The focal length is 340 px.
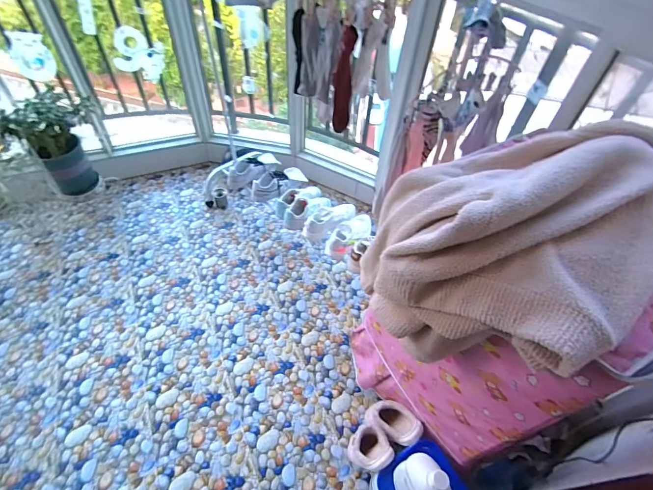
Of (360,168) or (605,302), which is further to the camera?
(360,168)

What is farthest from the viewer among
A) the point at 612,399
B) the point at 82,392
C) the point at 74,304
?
the point at 74,304

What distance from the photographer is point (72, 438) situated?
1.167 meters

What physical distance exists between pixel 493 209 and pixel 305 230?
3.374ft

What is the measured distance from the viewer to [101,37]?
1.662 metres

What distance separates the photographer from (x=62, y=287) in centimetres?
154.9

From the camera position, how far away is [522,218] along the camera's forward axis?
57.9cm

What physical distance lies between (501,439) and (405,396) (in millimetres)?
369

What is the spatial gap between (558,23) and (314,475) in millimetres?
1603

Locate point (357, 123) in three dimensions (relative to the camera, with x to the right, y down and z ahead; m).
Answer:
(0.167, -0.660, 1.847)

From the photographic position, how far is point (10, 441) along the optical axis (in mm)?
1159

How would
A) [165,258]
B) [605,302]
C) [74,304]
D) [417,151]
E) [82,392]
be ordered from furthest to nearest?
[165,258], [74,304], [82,392], [417,151], [605,302]

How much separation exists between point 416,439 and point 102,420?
1.093 metres

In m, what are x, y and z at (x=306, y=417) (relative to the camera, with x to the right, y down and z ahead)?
(-0.074, 0.641, 1.263)

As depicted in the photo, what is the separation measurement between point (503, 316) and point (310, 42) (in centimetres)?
99.3

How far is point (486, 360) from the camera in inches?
28.39

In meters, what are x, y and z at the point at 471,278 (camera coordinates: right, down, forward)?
(0.259, 0.060, 0.608)

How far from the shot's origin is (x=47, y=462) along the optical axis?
3.696ft

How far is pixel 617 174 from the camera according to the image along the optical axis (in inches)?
23.57

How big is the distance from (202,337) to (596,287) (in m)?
1.352

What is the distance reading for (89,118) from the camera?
1.716 meters

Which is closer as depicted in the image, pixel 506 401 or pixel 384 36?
pixel 506 401

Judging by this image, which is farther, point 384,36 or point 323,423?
point 323,423
